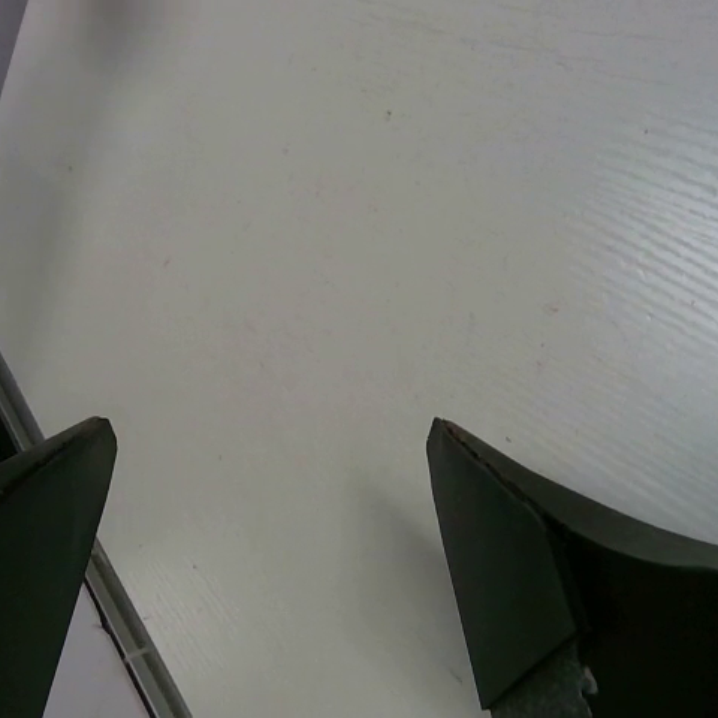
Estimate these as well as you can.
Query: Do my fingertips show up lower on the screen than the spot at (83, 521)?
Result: no
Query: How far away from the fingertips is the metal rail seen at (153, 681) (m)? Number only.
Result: 0.297
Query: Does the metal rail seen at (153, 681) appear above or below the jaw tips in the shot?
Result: below
